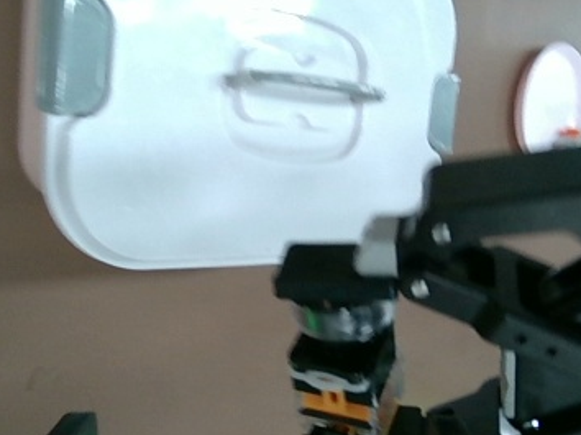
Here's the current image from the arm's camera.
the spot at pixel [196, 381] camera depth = 60 centimeters
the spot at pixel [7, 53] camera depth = 45 centimeters
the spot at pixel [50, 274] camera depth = 50 centimeters
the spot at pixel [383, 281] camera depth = 20 centimeters
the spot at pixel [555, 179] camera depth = 17 centimeters
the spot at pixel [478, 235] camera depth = 18 centimeters
